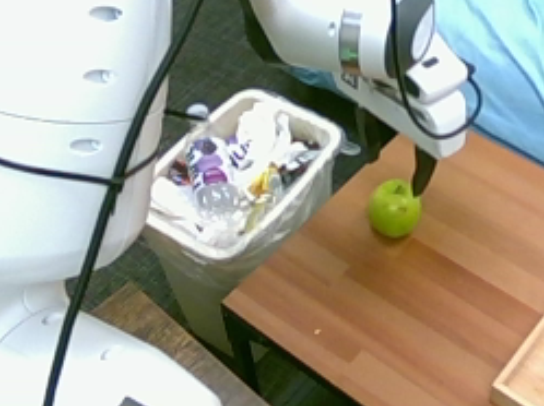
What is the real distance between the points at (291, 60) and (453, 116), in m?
0.198
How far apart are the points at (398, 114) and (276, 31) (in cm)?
21.8
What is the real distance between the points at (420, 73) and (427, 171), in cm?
15.6
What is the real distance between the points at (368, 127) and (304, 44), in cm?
26.1
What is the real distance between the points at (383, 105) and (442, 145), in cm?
10.2
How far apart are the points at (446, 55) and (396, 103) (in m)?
0.085
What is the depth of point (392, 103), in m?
1.004
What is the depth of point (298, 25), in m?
0.839
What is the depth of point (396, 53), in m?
0.825
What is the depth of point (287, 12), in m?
0.836
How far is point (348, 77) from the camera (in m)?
1.059
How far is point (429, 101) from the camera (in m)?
0.926
